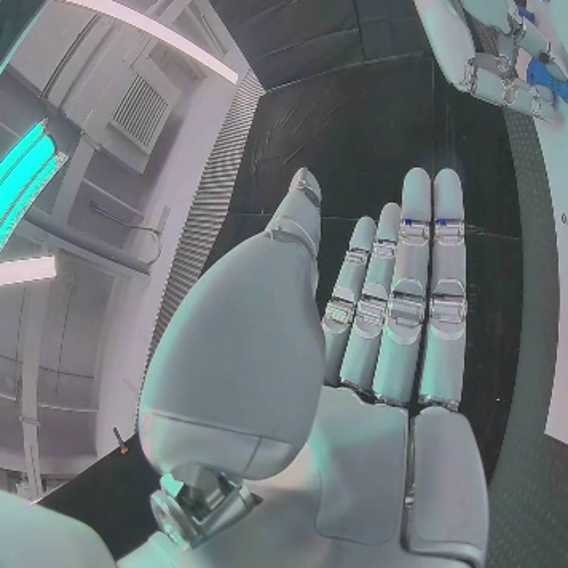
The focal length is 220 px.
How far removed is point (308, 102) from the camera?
3.219 ft

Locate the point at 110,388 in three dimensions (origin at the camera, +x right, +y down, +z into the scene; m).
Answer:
(-1.573, 0.793, 1.548)

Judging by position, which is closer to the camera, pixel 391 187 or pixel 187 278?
pixel 391 187

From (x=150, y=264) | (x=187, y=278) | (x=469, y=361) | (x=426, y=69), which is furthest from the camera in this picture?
(x=150, y=264)

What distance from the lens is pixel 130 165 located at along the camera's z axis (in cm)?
157.4

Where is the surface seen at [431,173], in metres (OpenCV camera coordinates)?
(0.514, -0.301, 0.603)

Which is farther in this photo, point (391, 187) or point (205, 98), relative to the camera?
point (205, 98)

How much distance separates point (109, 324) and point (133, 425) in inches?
36.14

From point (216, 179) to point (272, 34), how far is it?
807 millimetres

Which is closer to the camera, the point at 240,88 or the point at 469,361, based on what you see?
the point at 469,361

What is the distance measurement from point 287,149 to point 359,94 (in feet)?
1.364

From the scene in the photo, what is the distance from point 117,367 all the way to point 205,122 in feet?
6.272

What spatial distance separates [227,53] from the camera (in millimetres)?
1869

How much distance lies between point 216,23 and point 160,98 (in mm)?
968

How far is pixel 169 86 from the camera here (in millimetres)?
1640

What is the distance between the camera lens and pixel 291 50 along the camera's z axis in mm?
915

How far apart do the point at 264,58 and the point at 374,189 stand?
95.2 cm

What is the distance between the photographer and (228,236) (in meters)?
1.115

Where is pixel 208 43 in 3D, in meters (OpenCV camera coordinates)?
(-0.912, -2.180, 1.784)

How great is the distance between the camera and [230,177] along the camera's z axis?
1256mm

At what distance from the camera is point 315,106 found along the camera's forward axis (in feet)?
3.117

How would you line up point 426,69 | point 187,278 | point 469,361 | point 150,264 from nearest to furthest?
1. point 469,361
2. point 426,69
3. point 187,278
4. point 150,264

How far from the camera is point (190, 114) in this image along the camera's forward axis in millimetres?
1816
